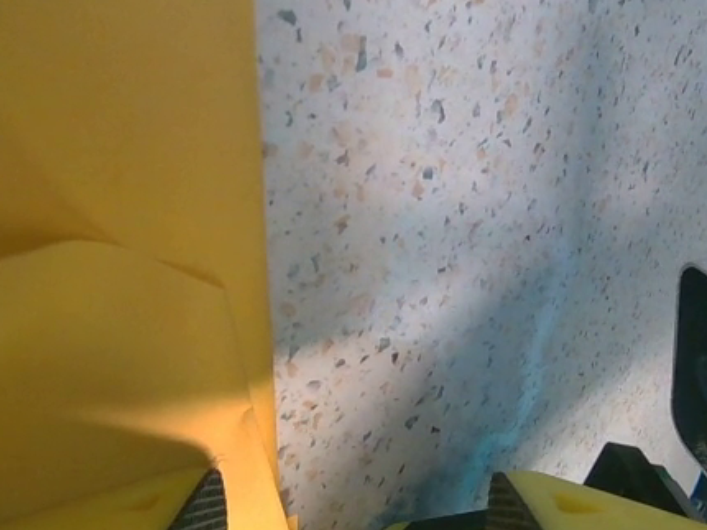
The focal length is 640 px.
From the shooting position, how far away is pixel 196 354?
0.269 feet

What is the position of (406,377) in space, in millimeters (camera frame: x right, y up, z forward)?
(11, -22, 128)

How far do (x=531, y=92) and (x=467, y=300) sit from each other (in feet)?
0.144

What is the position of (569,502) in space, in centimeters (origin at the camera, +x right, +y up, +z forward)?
(2.7, -2.9, 7.8)

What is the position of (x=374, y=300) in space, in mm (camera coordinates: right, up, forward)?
(4, -6, 111)

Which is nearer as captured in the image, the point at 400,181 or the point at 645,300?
the point at 400,181

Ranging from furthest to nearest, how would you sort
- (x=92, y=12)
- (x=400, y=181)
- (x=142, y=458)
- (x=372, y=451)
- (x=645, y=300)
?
(x=645, y=300), (x=372, y=451), (x=400, y=181), (x=142, y=458), (x=92, y=12)

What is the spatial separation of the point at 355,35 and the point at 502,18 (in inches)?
1.46

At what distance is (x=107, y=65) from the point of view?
2.51 inches

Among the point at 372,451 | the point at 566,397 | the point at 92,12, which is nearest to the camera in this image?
the point at 92,12

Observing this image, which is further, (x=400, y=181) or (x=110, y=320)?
(x=400, y=181)

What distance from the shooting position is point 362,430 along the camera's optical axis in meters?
0.123

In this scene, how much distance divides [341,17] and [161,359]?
0.050m

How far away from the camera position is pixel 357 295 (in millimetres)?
107

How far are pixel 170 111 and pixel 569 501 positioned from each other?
2.61 inches

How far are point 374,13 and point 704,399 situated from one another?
95 mm

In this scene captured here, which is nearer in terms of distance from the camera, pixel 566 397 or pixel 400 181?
pixel 400 181

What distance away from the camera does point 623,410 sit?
0.271m

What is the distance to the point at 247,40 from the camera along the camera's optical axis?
0.075 m

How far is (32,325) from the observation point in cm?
6.4

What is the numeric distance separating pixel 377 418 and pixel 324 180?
5.4 centimetres

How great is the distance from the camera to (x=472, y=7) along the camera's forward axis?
10.4 centimetres

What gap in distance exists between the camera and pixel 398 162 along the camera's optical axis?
0.104 m
